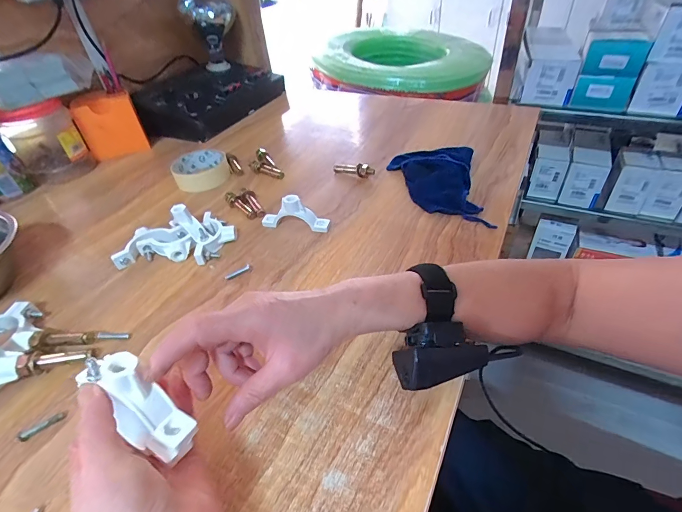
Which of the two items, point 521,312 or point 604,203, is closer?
point 521,312

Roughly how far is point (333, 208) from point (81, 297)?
0.318m

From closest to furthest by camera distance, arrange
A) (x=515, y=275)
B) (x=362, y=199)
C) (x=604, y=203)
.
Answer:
(x=515, y=275)
(x=362, y=199)
(x=604, y=203)

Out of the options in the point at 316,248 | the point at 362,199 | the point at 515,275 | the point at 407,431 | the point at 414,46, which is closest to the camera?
the point at 407,431

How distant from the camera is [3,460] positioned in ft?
0.899

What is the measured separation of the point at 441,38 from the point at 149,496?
4.387ft

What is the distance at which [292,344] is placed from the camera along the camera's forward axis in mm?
234

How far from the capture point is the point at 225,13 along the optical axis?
845mm

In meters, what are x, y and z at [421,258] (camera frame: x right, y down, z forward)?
(0.092, 0.003, 0.411)

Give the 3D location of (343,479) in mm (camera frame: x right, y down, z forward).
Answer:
(2, 153, 247)

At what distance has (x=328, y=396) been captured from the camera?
0.292 m

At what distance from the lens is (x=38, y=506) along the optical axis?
24.7cm

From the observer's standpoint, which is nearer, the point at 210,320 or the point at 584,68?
the point at 210,320

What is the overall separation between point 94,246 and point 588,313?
1.835ft

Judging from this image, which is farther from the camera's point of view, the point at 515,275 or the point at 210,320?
the point at 515,275

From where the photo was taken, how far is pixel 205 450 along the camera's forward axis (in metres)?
0.267

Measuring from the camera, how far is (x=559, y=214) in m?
0.857

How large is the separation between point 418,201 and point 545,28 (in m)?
0.796

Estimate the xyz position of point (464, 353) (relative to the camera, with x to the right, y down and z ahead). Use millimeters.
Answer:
(93, 73, 272)

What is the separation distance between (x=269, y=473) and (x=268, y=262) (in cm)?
22.2

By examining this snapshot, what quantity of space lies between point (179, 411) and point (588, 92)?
2.774 feet

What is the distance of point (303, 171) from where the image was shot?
22.73 inches

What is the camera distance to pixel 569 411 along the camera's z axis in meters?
1.047
